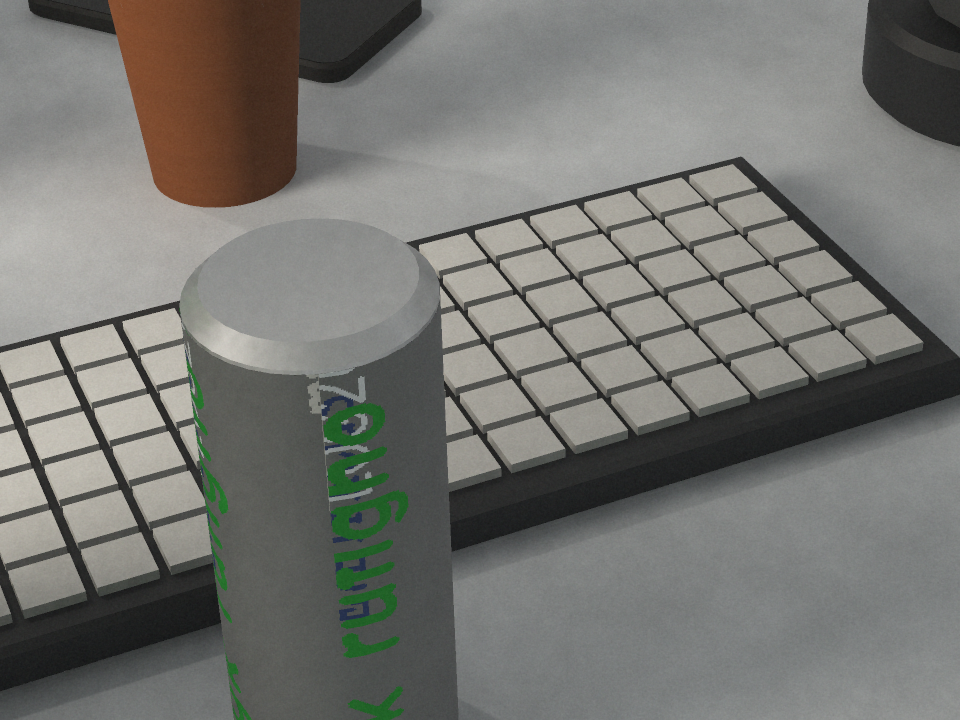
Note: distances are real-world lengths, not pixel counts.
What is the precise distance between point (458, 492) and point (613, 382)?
0.062 m

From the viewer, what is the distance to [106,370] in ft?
1.961

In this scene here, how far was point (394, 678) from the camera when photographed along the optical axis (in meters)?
0.458

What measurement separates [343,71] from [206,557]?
11.11 inches

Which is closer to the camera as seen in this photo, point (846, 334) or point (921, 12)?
point (846, 334)

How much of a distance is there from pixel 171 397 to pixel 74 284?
9.6 cm

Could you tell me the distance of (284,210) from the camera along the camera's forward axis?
698 mm

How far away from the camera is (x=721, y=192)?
66.8cm

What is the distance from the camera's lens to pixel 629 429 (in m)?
0.575

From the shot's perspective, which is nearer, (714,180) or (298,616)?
(298,616)

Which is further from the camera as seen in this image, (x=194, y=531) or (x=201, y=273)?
(x=194, y=531)

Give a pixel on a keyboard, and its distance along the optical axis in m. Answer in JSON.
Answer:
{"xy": [539, 390], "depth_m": 0.585}

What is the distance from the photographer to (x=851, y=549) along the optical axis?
553 mm

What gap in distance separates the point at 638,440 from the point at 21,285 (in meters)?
0.217

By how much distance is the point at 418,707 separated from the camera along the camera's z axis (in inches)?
18.43

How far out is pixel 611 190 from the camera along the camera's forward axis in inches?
26.63

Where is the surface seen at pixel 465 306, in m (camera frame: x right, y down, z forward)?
(-0.004, -0.016, 0.622)

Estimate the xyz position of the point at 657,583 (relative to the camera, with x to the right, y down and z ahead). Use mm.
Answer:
(46, 58, 544)
